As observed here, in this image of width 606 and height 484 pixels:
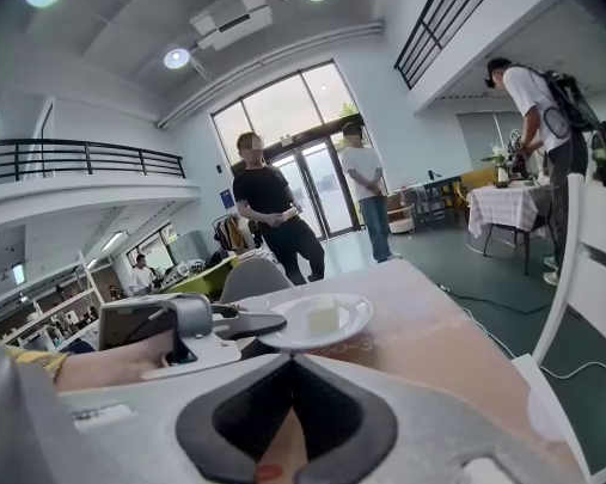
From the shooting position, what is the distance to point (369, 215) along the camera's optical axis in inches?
74.69

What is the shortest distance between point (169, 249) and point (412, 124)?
6772mm

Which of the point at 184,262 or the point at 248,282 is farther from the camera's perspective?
the point at 184,262

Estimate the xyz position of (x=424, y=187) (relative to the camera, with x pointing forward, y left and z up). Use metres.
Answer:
(2.716, -2.027, 0.956)

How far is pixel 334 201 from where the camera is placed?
4.180 metres

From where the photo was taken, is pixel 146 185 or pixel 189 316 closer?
pixel 189 316

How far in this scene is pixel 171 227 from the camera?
4.447 m

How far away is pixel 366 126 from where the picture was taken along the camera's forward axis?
11.728 ft

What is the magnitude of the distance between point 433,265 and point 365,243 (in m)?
1.553

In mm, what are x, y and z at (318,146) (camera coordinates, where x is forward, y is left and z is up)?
(3980, -366, 2199)

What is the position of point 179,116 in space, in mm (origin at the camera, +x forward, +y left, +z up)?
(3651, 3056, 3314)

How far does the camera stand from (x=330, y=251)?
3472 mm

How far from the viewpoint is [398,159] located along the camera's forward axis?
3.501 m

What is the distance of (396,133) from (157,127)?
5694 millimetres

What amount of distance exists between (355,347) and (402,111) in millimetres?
4767

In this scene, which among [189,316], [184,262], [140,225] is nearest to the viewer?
[189,316]

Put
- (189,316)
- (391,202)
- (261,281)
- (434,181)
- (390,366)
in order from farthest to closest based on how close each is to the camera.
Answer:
(391,202), (434,181), (261,281), (390,366), (189,316)

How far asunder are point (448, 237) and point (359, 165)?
1.665 meters

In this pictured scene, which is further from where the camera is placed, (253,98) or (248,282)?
(253,98)

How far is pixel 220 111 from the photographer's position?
3.889m

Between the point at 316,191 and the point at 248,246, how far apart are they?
6.584 feet

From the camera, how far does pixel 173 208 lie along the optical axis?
415.3 cm

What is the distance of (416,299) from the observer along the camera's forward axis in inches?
8.63
